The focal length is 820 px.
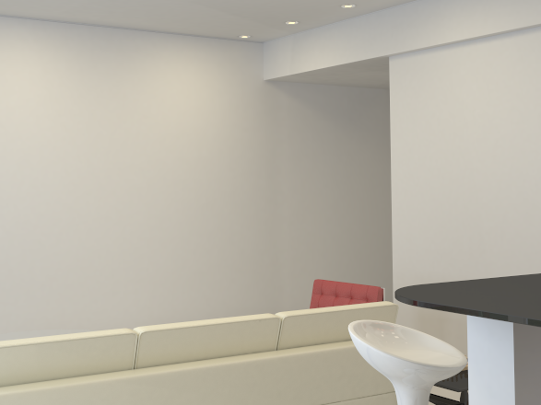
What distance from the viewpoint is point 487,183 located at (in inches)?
266

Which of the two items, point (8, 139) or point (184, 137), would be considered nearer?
point (8, 139)

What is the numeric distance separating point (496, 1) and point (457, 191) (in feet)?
5.24

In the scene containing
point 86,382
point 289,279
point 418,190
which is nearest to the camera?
point 86,382

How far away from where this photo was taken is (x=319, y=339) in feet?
14.0

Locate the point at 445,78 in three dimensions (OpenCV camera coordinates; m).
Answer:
(1.50, -1.07, 7.07)

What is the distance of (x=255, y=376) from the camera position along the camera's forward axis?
395 cm

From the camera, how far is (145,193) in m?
8.32

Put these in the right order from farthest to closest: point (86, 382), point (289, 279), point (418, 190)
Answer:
point (289, 279) → point (418, 190) → point (86, 382)

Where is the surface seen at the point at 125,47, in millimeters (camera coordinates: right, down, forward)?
(-1475, -1583, 8171)

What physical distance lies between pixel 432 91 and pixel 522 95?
3.07ft

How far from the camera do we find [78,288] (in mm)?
7926

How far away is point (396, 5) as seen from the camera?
7.38m

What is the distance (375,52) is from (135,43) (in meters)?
2.44

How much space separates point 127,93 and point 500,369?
6.08 metres

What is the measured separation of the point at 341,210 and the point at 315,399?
5.72 meters

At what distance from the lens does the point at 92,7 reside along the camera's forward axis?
23.7 ft

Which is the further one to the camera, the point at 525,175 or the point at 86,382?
the point at 525,175

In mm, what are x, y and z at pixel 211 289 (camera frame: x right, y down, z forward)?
(-636, 930, 8795)

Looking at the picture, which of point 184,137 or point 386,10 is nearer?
point 386,10

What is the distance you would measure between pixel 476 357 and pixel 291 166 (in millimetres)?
6621

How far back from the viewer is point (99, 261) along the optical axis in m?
8.05

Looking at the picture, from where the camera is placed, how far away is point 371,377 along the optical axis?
14.5 ft
